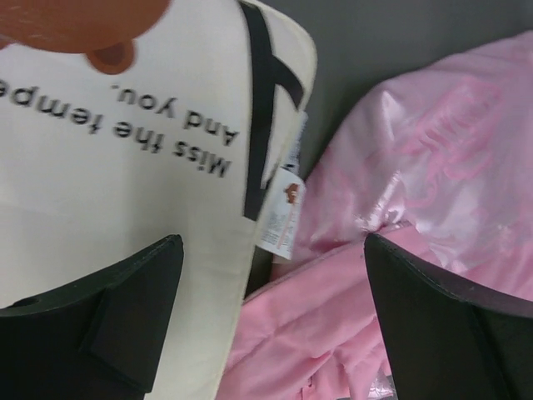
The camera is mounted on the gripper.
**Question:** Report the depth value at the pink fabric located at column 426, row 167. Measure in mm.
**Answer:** 299

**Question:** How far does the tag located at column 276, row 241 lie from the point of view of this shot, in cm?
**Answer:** 19.8

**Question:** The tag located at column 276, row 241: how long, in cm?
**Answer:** 5.0

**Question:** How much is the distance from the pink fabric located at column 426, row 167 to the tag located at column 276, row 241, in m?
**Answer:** 0.181

